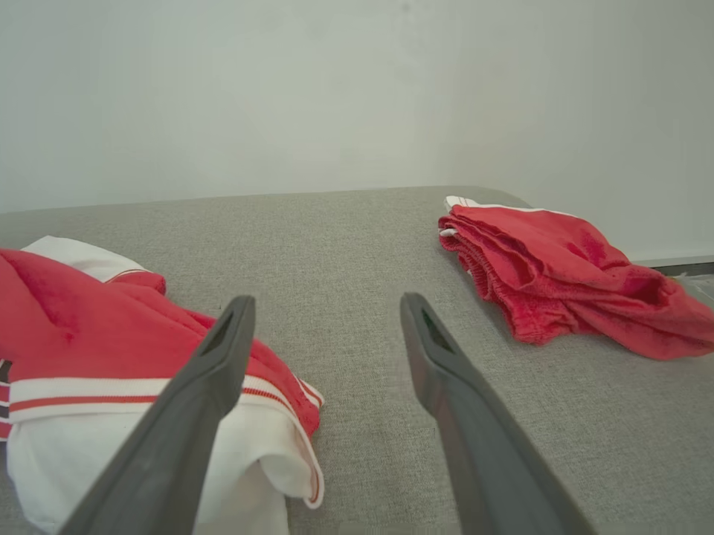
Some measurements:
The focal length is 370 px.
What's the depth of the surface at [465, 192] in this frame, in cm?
50.3
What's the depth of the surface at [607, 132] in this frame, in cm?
68.5
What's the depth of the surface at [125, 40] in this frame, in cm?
48.8
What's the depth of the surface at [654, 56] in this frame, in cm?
62.8
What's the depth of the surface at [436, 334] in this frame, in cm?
9.2
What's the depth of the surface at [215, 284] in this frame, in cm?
27.1
